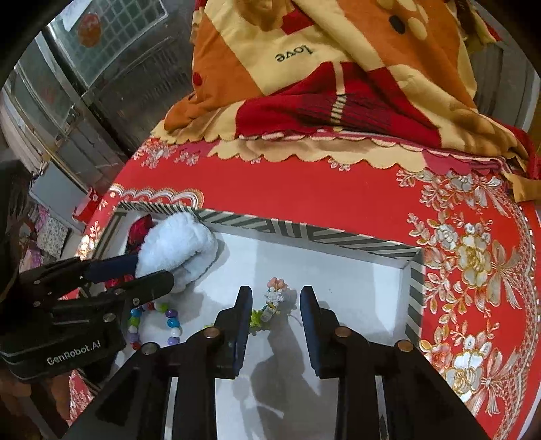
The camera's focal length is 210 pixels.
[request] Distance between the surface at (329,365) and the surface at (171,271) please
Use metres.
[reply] 0.145 m
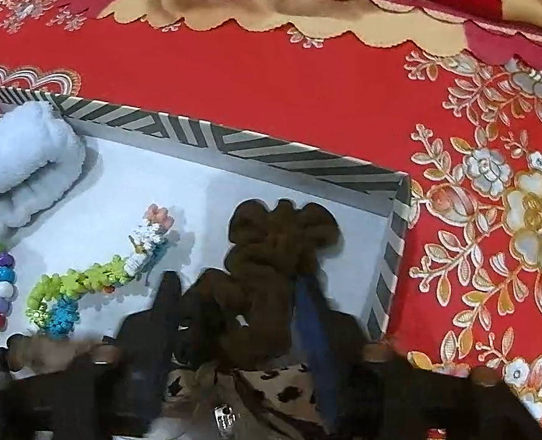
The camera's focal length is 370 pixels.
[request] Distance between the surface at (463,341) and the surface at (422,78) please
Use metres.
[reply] 0.142 m
